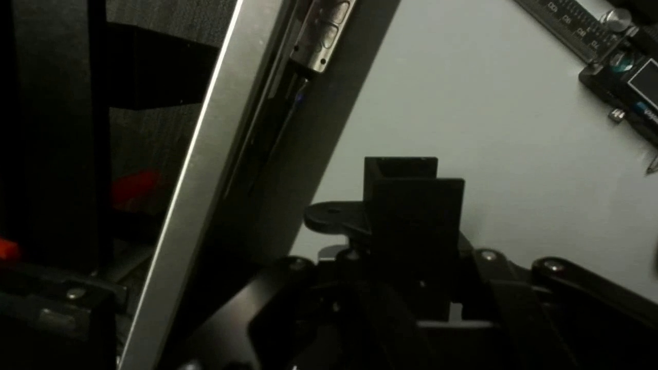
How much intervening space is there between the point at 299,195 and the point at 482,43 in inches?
5.21

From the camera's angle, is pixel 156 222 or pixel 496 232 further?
pixel 156 222

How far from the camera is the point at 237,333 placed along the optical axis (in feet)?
0.293

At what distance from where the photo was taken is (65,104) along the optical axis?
20.6 cm

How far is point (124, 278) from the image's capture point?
233 millimetres

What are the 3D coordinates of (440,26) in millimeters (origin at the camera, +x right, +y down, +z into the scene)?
(59, -86, 202)

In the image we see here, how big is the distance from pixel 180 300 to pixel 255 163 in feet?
0.276

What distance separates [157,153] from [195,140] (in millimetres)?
1006

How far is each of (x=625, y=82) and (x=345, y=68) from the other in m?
0.142

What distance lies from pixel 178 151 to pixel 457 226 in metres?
1.045

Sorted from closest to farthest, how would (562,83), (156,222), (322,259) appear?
(322,259)
(562,83)
(156,222)

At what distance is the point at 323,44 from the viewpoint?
0.637 ft

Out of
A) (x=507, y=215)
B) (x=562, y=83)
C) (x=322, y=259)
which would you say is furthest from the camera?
(x=507, y=215)

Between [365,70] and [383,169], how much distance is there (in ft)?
0.274

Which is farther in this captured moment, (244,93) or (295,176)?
(295,176)

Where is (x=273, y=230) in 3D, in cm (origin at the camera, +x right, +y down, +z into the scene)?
(-3.6, 2.7, 23.7)

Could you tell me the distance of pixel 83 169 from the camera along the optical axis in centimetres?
21.6

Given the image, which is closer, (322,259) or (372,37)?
(322,259)

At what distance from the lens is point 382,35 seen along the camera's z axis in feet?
0.671

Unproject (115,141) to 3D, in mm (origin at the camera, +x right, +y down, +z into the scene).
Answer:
(-607, -131, 1064)

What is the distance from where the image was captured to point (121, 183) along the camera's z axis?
1.118ft

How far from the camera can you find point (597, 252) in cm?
22.9

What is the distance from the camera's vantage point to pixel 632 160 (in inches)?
8.34
